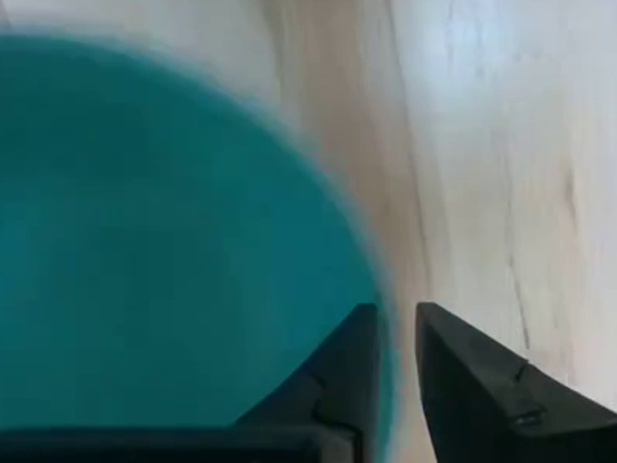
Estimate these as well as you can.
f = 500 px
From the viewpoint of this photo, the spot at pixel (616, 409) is 17.3 cm away.
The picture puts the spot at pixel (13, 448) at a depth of 3.6 cm.
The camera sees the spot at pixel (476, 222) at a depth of 16.4 cm.
